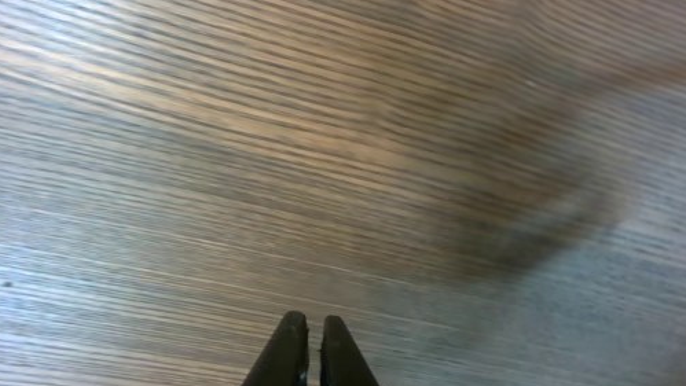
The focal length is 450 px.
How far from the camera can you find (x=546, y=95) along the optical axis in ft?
0.51

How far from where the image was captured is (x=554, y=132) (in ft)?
0.52

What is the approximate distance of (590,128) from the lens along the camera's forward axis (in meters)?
0.16

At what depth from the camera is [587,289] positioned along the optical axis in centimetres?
18.3

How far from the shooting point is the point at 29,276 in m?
0.15

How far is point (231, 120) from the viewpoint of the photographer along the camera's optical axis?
141 millimetres

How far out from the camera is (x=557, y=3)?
14.6 centimetres

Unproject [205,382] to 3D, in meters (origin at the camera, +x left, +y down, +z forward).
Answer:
(0.053, 0.073, 0.170)

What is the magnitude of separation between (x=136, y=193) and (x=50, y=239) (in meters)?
0.03

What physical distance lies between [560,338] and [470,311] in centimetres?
4.3

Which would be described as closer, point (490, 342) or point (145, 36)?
point (145, 36)

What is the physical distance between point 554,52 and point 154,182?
0.458ft

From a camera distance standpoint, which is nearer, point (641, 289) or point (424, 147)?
point (424, 147)

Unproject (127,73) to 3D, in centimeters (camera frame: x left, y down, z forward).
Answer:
(6.6, -3.7, 13.1)

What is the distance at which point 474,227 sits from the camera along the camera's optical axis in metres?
0.17

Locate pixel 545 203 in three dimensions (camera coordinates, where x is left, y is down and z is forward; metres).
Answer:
(-0.074, 0.004, 0.168)

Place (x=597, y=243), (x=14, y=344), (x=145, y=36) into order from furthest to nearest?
(x=597, y=243)
(x=14, y=344)
(x=145, y=36)

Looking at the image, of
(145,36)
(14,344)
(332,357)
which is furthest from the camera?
(14,344)

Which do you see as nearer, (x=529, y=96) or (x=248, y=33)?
(x=248, y=33)

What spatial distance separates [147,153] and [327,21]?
0.07 m

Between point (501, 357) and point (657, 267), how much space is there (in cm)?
7.2

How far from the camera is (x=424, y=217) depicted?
0.16 meters
